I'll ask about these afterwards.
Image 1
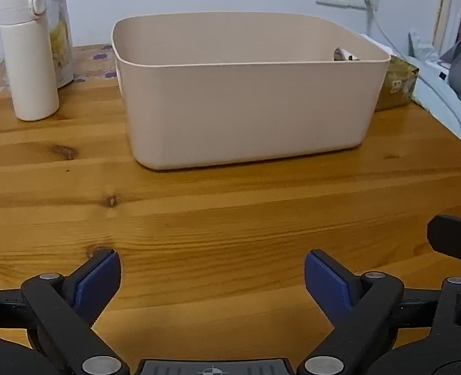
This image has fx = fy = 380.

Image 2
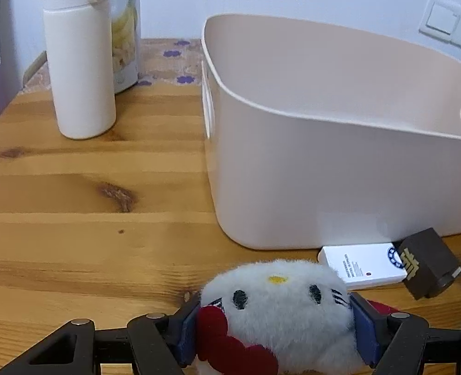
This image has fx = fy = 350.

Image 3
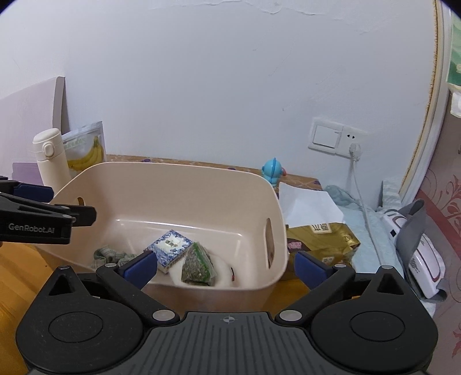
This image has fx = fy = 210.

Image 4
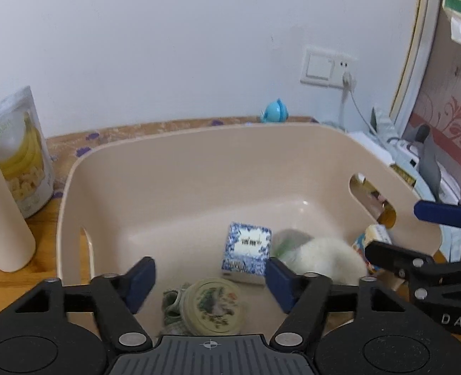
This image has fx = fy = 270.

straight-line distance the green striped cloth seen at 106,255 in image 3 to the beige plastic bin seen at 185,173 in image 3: 0.170m.
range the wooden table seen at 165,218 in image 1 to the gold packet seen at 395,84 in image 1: 0.391m.
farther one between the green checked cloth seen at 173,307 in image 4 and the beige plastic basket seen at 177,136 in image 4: The beige plastic basket.
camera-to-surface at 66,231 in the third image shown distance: 0.129m.
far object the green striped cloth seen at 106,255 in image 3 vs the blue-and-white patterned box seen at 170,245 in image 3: The blue-and-white patterned box.
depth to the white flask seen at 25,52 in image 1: 0.386m.
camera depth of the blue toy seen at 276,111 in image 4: 0.487m.
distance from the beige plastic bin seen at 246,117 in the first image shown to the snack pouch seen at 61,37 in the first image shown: 0.354m.
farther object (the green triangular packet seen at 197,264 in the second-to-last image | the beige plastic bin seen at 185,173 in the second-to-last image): The beige plastic bin.
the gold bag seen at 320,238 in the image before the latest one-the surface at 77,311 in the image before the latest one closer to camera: The surface at 77,311 in the image before the latest one.
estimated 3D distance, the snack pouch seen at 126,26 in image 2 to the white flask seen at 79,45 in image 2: 0.131m.
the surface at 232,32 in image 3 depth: 0.403m.
